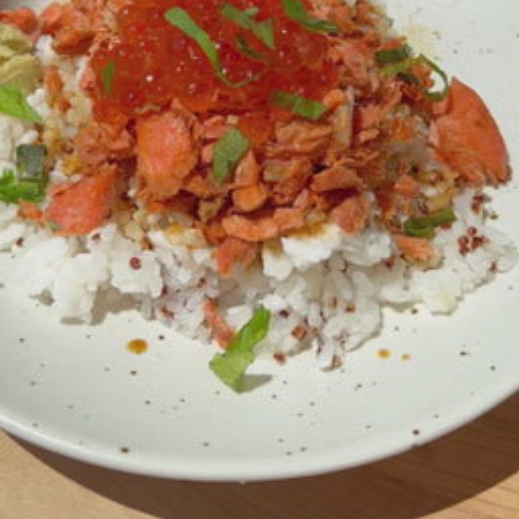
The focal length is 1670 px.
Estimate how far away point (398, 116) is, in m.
0.61
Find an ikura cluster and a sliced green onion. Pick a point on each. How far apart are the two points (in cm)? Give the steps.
Ikura cluster: at (209, 33), depth ≈ 58.4 cm
Sliced green onion: at (201, 41), depth ≈ 57.0 cm
Difference in the image plane ≈ 0.4 cm
Depth difference = 58.4 − 57.0 = 1.4 cm
Distance = √(difference in the image plane² + depth difference²) = √(0.4² + 1.4²) = 1.5 cm
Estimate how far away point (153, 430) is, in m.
0.53
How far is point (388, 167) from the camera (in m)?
0.61
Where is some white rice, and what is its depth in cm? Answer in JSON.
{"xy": [183, 266], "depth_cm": 58.3}
